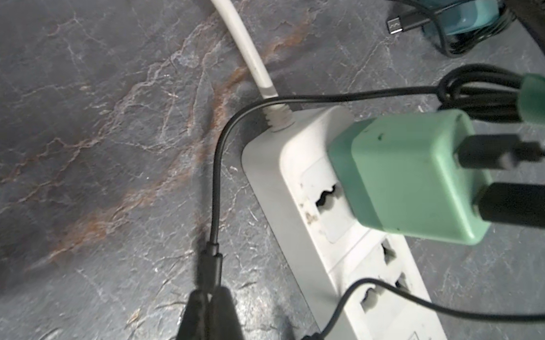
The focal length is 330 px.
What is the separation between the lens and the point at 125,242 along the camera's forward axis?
0.131m

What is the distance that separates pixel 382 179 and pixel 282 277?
73 millimetres

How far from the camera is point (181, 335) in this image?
0.256 feet

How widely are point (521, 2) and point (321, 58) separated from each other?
122mm

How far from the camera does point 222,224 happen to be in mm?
157

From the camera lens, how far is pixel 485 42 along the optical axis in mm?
284

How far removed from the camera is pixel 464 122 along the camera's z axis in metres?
0.125

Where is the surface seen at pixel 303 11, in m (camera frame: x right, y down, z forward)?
(0.016, -0.083, 0.181)

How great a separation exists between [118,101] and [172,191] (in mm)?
43

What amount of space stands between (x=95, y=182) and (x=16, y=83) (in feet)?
0.150

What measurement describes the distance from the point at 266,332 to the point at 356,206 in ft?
0.241

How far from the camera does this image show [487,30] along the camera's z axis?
0.256m

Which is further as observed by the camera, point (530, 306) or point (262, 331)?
point (530, 306)

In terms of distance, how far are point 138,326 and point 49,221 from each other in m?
0.055

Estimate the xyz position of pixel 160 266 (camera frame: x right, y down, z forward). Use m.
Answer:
(-0.049, 0.039, 0.140)

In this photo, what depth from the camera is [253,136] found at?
16.5cm

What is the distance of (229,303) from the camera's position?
0.297 ft

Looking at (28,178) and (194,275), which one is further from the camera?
(194,275)

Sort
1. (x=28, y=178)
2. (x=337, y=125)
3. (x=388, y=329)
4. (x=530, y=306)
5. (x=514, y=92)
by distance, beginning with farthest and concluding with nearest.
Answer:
(x=530, y=306) > (x=388, y=329) > (x=337, y=125) > (x=514, y=92) > (x=28, y=178)

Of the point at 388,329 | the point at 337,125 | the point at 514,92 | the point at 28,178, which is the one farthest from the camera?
the point at 388,329

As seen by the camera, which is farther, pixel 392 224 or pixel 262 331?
pixel 262 331

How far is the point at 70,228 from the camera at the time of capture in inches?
4.64

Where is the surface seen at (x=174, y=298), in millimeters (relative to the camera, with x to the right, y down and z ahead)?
(-44, 52, 144)
